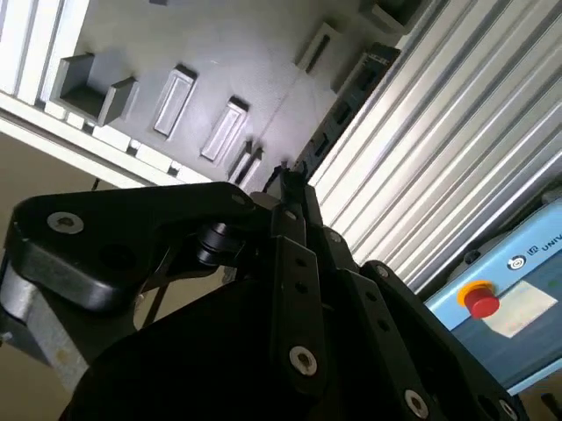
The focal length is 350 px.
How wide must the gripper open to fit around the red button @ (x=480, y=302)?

Around 2.6 cm.

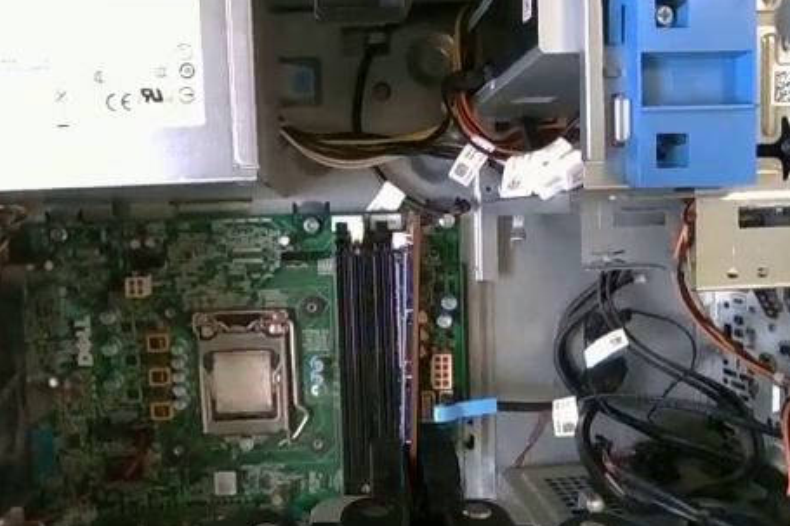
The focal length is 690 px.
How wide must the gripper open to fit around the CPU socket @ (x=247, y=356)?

Around 4.9 cm.

